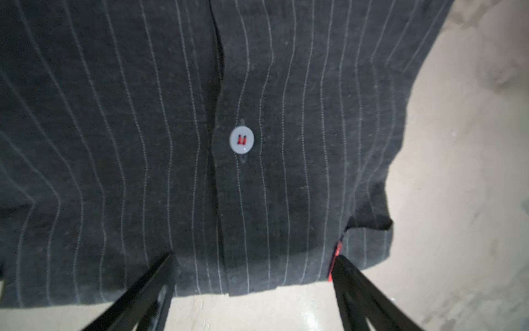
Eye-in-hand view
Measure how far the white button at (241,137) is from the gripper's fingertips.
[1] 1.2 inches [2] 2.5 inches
2
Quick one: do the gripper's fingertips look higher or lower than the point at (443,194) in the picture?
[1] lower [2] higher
1
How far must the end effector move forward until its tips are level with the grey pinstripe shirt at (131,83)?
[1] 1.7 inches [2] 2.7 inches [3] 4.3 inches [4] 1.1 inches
4
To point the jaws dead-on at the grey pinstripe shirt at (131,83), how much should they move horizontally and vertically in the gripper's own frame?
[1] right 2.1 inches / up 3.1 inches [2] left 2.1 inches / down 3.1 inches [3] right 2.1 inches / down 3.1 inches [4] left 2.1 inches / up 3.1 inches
4
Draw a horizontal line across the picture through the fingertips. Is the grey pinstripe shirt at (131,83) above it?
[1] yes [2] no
1
